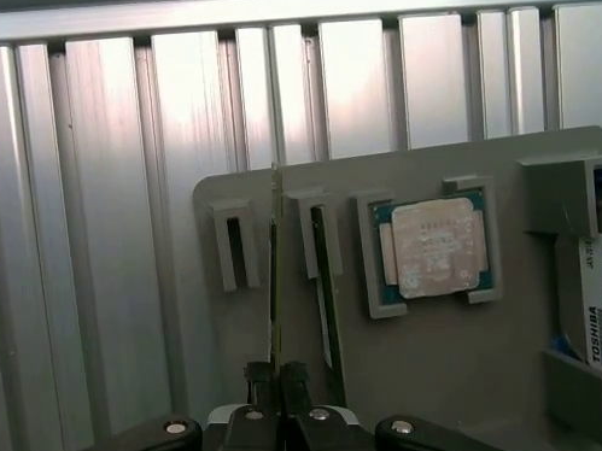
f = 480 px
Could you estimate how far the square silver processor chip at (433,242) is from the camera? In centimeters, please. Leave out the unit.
21.4

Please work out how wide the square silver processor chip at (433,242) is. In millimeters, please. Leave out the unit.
47

